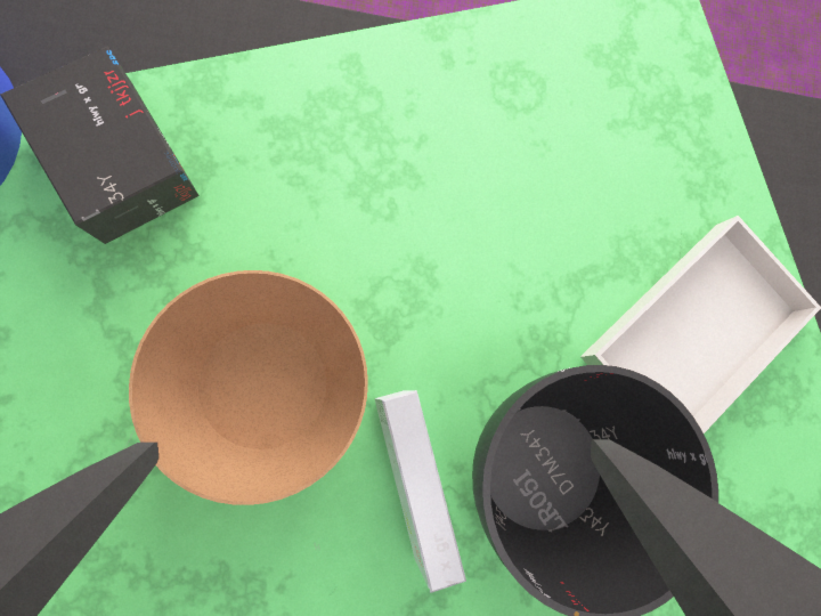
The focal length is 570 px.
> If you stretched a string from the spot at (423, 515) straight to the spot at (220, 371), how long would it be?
10.8 cm.
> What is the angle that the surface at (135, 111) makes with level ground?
1 degree.
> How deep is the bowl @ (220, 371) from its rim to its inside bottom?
3.6 cm.
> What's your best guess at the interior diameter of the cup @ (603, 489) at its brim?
8.4 cm.
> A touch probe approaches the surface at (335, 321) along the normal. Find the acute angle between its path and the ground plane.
16 degrees.
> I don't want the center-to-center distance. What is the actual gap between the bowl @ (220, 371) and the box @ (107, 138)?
4.8 cm.
